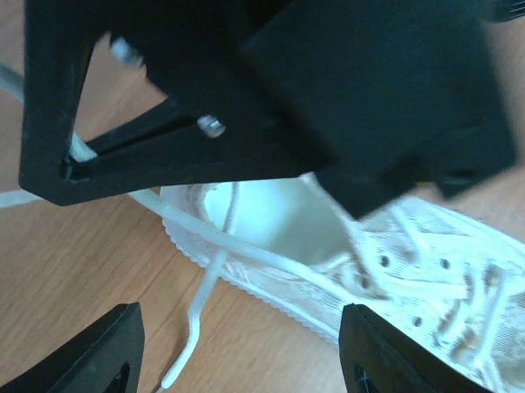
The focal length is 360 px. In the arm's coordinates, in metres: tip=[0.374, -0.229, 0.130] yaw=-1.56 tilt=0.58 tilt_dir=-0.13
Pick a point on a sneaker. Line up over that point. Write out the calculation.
Sneaker: pixel (447, 278)
Spot straight below the gripper: (225, 285)
Offset right in the image ≈ 0.096 m
Offset up in the image ≈ 0.008 m
Image right, in the arm's axes = (cos(yaw), sin(yaw)) = (cos(-1.56), sin(-1.56)) = (0.011, -1.000)
Image up, in the arm's axes = (-sin(yaw), cos(yaw)) = (1.000, 0.011)
Move = offset right × image right + offset up × image up = 0.096 × (0.011, -1.000) + 0.008 × (1.000, 0.011) = (0.009, -0.096) m
Goal = tip + move = (0.374, -0.229) + (0.009, -0.096) = (0.383, -0.325) m
Length of the move = √(0.009² + (-0.096)²) = 0.096 m
Lined up to begin with (within 0.02 m)? 0.096 ≥ 0.02, so no
